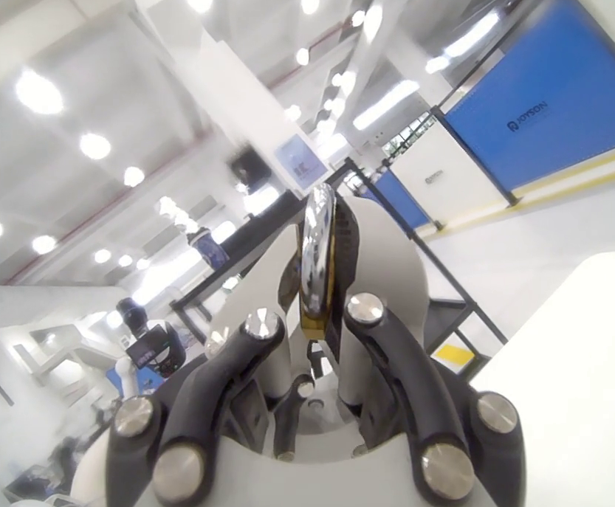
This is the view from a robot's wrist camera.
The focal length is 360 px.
Pixel (480, 77) has a depth from the camera of 2.53 meters.
Straight-line distance, pixel (328, 35) to pixel (13, 460): 7.01 meters.
As far as I can tell, pixel (431, 131) is 3.26 meters from the camera.
Of pixel (328, 35) and pixel (570, 206), the shallower in depth is pixel (570, 206).
Along the camera's viewing axis, pixel (571, 305) is 0.51 meters out.
